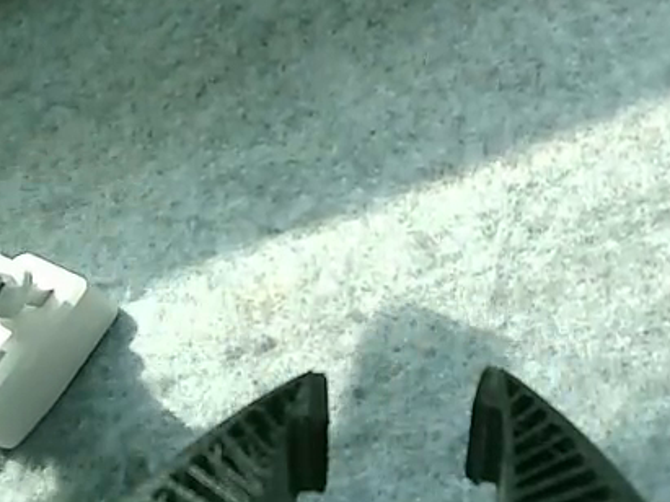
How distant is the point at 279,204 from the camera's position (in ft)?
0.730

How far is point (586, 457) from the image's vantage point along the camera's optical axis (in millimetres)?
102

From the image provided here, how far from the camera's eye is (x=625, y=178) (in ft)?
0.614

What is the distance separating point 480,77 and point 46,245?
15.0 cm

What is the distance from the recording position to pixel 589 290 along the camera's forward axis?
0.577 feet

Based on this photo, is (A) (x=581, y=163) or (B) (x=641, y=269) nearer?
(B) (x=641, y=269)

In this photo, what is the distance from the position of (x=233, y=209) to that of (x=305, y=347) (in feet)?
0.183

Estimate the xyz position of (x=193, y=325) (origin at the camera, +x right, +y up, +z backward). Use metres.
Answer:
(-0.040, -0.021, -0.212)

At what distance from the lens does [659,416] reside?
0.156 m

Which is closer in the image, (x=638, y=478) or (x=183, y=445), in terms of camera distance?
(x=638, y=478)

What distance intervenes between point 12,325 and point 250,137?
9.0 centimetres

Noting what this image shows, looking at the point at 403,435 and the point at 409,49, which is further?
the point at 409,49

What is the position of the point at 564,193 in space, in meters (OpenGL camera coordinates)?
(0.061, 0.015, -0.191)

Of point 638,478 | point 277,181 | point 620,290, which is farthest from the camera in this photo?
point 277,181

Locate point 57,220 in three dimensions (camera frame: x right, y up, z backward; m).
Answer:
(-0.092, 0.010, -0.252)

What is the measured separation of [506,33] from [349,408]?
125 millimetres

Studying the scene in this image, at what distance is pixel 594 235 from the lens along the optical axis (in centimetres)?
18.3

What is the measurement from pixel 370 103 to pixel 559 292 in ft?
0.291

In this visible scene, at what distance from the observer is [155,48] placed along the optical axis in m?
0.282

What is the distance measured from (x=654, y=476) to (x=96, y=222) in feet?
0.596

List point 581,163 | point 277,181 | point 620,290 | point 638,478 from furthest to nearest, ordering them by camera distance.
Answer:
point 277,181
point 581,163
point 620,290
point 638,478

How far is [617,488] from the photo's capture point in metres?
0.096

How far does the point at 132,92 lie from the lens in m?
0.273
